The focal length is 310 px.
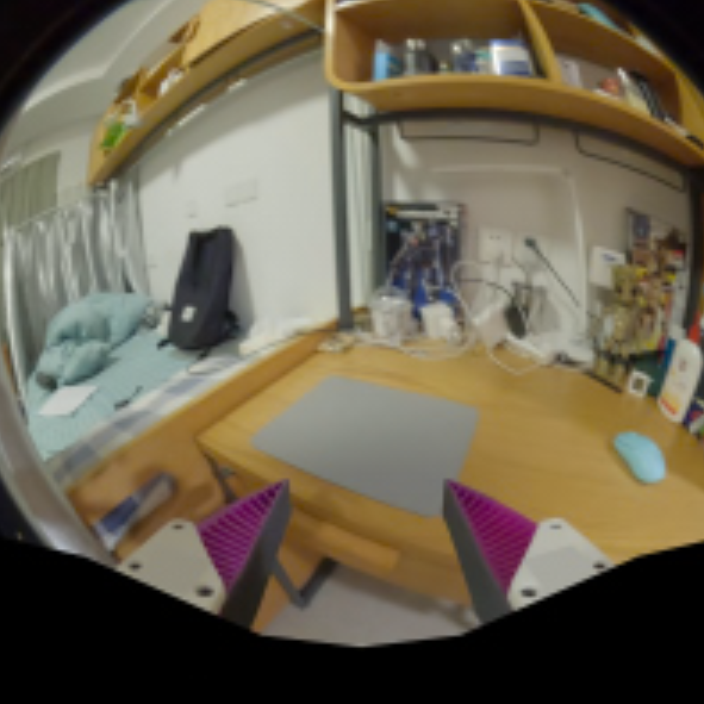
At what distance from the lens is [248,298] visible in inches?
46.05

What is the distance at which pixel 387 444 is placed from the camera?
1.248 feet

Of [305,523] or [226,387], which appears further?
[226,387]

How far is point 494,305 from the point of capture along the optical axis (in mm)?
593

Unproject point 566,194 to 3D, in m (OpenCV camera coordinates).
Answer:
(0.491, -0.372, 0.522)

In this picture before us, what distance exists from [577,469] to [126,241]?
225.7cm

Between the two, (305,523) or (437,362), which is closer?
(305,523)

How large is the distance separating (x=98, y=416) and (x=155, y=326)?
83.3 cm

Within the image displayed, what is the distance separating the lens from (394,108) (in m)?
0.530

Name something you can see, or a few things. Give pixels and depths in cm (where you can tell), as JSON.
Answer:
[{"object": "bed", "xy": [87, 352]}, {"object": "mouse", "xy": [641, 459]}, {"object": "grey mat", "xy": [366, 441], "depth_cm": 39.0}, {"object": "wooden desk", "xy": [498, 412], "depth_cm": 42.2}]

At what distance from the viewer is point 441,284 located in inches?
27.49

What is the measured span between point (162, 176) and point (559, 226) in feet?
5.741

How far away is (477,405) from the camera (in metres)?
0.442

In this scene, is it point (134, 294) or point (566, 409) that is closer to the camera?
point (566, 409)

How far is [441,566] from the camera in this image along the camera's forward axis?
245mm

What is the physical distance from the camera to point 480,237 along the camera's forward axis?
67.5 centimetres

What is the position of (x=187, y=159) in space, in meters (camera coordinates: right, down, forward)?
(-0.770, -0.904, 1.087)

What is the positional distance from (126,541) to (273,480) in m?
0.282
